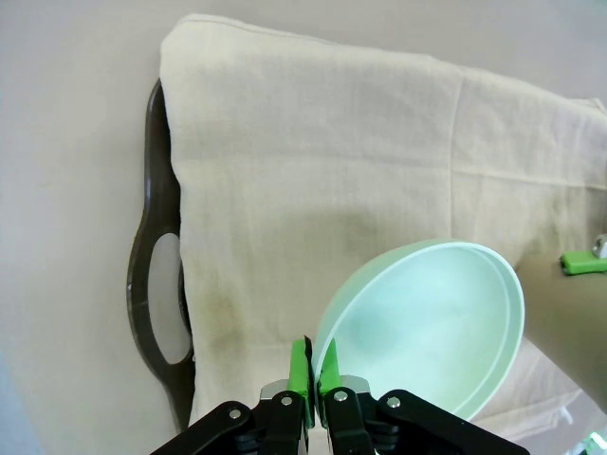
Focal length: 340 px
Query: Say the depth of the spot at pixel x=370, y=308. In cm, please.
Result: 16 cm
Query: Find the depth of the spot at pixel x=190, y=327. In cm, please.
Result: 21 cm
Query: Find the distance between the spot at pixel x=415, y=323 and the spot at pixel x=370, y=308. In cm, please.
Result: 3 cm
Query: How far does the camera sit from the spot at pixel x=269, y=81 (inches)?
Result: 7 in
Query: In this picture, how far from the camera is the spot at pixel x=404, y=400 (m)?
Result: 0.10 m
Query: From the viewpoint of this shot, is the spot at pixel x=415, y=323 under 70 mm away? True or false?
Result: false
